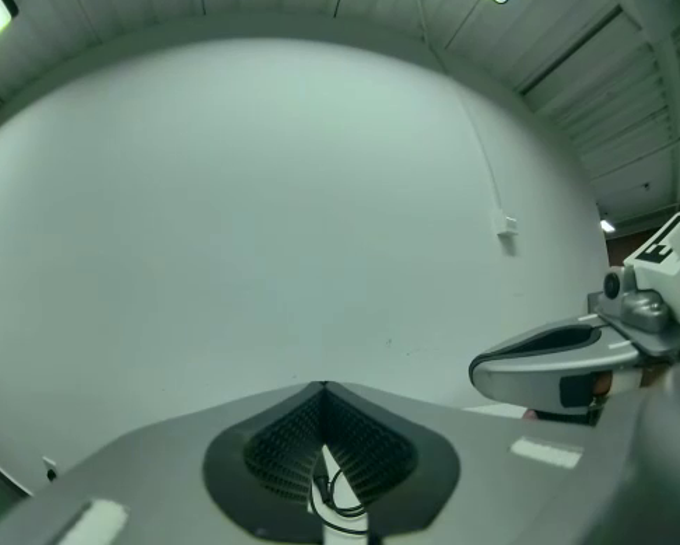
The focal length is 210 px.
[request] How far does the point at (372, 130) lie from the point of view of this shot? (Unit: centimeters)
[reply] The depth is 61.2 cm.
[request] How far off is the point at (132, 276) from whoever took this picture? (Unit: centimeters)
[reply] 38.7 cm, roughly.
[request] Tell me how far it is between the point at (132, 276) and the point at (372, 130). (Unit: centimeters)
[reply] Around 81.3 cm, point to point.
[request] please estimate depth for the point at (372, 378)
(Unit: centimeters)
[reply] Depth: 49.4 cm.
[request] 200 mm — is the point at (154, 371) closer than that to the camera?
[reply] no
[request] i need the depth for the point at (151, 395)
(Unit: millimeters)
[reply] Roughly 355 mm.
